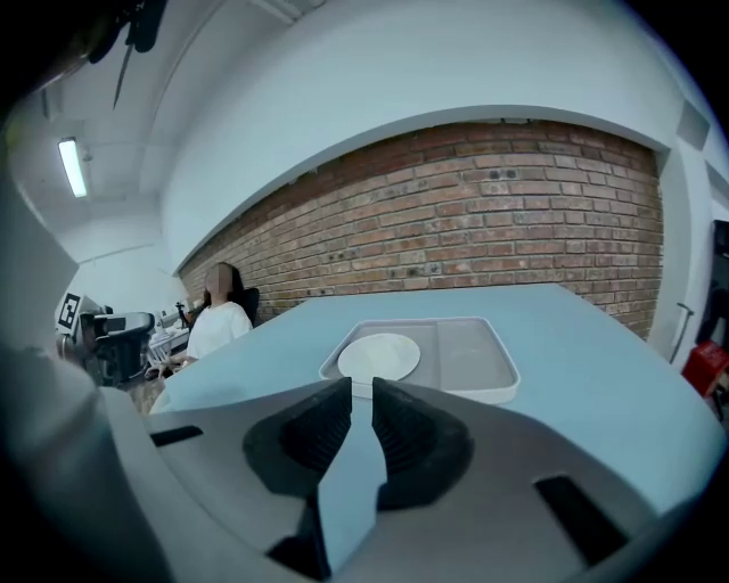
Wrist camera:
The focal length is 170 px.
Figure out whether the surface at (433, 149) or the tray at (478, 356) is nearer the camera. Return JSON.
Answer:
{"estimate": "tray at (478, 356)"}
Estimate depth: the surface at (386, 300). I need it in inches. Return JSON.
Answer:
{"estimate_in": 27.8}
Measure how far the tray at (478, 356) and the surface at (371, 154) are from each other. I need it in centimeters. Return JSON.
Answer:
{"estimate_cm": 85.3}
